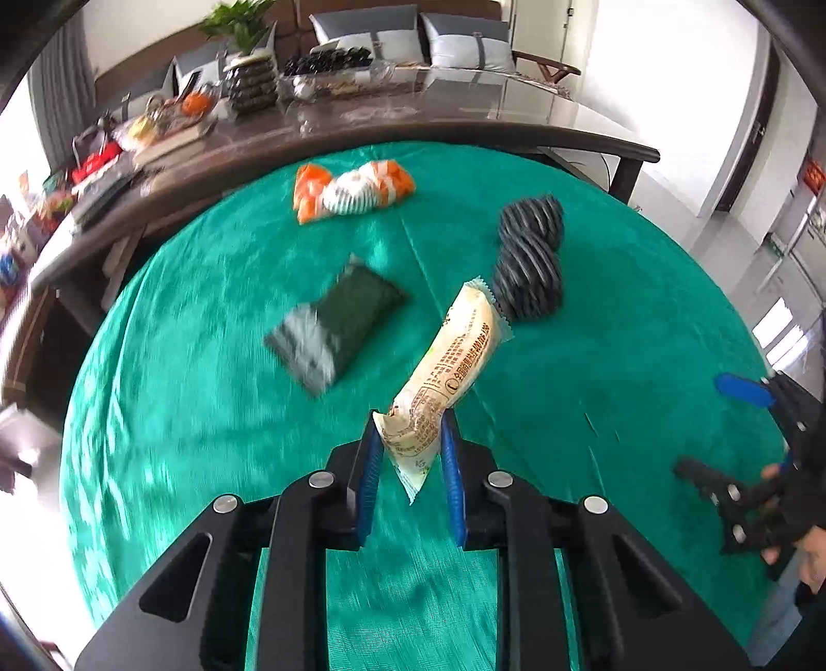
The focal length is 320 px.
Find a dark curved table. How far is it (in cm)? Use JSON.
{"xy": [413, 123], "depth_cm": 34.0}
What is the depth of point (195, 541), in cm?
5.0
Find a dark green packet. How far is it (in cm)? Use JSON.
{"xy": [336, 320], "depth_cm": 17.3}
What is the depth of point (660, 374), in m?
0.174
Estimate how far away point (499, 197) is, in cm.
28.4
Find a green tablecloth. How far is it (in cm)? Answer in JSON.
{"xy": [206, 413], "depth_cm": 15.0}
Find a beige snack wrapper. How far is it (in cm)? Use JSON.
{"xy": [455, 355], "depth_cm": 12.5}
